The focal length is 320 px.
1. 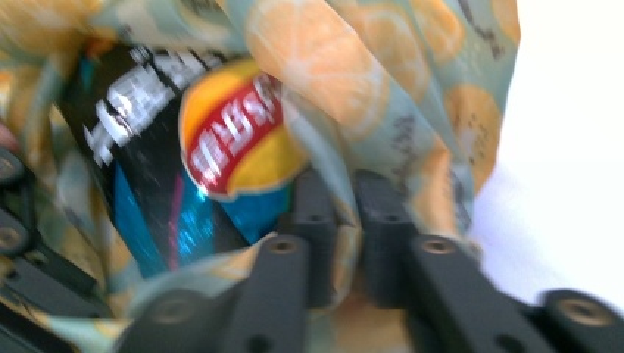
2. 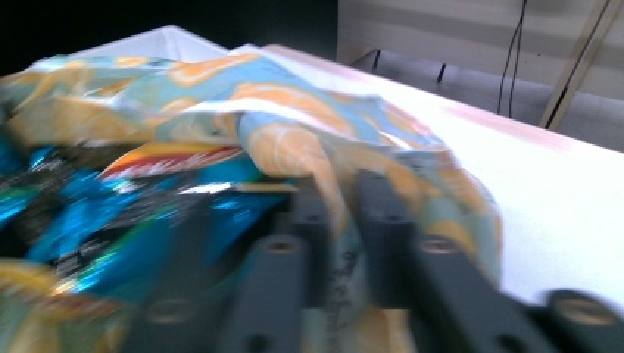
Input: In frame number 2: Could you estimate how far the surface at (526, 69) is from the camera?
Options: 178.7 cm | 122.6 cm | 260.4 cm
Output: 122.6 cm
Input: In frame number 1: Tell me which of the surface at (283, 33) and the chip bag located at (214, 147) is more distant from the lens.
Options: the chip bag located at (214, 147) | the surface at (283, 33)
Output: the chip bag located at (214, 147)
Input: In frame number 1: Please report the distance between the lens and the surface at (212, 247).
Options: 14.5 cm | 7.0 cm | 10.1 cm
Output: 10.1 cm
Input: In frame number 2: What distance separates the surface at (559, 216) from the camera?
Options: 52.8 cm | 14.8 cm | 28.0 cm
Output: 28.0 cm
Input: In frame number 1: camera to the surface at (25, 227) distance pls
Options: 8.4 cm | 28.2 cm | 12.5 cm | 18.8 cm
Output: 8.4 cm
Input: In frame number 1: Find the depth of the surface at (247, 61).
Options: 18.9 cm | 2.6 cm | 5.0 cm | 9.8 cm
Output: 9.8 cm
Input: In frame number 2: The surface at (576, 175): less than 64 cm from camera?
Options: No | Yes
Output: Yes
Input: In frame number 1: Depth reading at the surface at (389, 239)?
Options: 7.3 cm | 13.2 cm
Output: 7.3 cm
